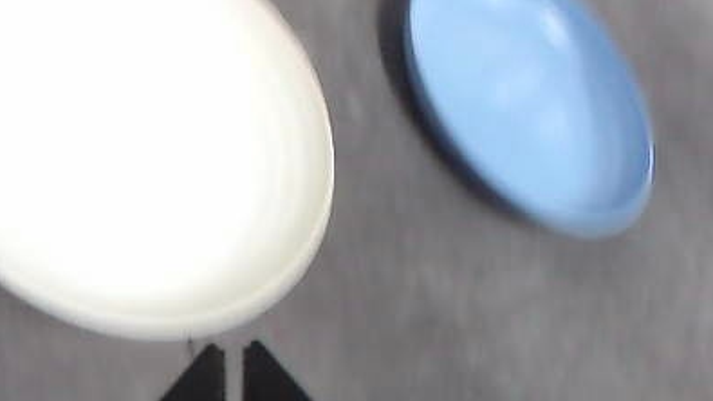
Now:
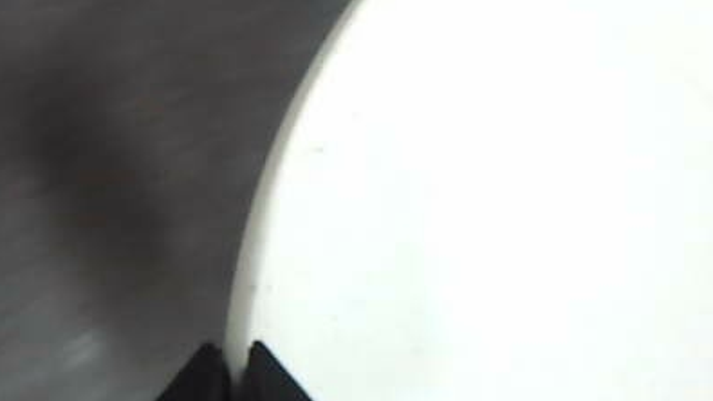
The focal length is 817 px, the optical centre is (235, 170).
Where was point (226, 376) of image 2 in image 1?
on the gripper
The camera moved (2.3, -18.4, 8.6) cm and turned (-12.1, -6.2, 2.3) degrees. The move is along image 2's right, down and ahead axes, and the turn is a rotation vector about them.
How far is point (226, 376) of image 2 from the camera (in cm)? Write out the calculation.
Match in image 1: it moves with the camera, so can't triangulate
Estimated depth ~ 11.2 cm
